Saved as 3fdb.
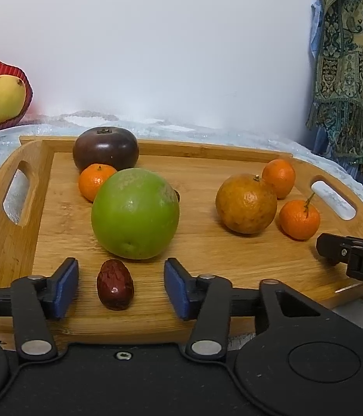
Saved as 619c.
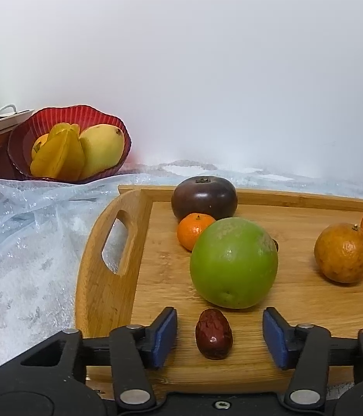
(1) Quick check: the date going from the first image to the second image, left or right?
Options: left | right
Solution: right
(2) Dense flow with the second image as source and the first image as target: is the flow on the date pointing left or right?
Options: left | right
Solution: left
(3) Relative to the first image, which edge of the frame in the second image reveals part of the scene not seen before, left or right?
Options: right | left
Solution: left
